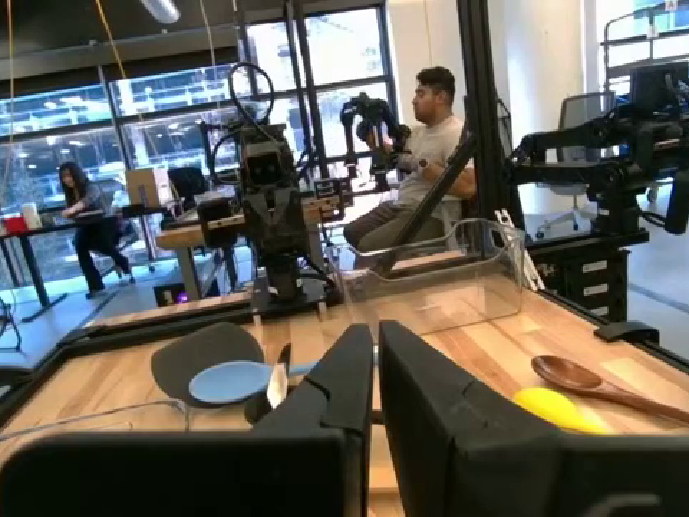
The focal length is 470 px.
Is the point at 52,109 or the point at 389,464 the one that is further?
the point at 52,109

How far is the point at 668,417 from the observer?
1.243ft

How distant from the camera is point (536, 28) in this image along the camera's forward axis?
12.587 feet

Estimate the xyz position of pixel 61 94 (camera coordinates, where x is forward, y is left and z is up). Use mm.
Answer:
(3919, 2435, 1412)

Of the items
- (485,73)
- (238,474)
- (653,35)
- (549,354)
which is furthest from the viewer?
(653,35)

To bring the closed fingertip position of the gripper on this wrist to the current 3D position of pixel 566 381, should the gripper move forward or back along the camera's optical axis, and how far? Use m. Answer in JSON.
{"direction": "forward", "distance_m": 0.330}

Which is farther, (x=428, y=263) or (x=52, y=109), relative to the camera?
(x=52, y=109)

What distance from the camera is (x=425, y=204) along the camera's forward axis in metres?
0.76

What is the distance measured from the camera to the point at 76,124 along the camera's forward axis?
3981 mm

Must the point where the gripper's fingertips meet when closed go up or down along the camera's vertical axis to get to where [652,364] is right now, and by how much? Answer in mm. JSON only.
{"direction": "down", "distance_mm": 84}

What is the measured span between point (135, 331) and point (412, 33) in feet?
12.99

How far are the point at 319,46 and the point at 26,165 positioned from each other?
9.170 feet

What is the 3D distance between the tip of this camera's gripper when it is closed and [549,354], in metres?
0.47

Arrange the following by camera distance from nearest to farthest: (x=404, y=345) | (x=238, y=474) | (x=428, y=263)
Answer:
(x=238, y=474), (x=404, y=345), (x=428, y=263)

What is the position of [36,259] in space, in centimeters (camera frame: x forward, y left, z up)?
(408.7, 276.8, -0.6)

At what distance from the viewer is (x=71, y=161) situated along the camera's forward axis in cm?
404.1

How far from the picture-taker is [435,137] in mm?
2203

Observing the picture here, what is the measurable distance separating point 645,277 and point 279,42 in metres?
3.27

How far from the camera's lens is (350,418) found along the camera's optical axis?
6.2cm

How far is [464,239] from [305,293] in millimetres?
282

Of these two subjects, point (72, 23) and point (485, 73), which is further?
point (72, 23)

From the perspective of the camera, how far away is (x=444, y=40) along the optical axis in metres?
4.03

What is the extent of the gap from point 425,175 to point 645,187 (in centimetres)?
147.2

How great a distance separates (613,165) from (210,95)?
12.693 feet

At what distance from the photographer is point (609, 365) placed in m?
0.47

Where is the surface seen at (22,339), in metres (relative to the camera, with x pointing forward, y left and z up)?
(3.414, 2.428, -0.611)

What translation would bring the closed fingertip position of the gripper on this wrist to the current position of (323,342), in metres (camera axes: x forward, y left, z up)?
(0.527, 0.037, -0.095)
